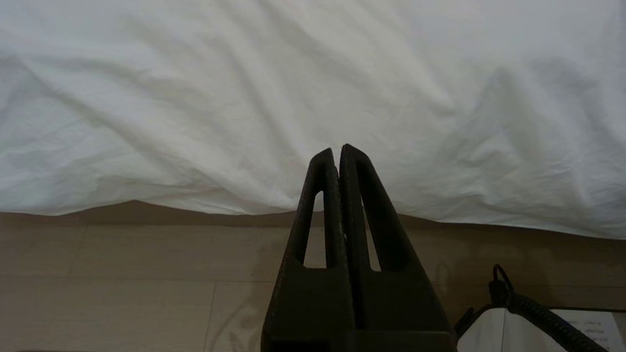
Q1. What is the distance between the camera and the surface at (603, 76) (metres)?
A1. 0.337 metres.

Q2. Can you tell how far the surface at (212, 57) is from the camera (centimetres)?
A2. 34.1 centimetres.

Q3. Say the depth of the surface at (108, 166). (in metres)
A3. 0.373 metres.

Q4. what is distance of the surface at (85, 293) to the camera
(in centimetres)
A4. 76.9 centimetres.

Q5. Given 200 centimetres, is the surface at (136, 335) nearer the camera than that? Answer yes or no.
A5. Yes.

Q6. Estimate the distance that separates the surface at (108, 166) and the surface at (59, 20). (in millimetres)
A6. 148 millimetres.

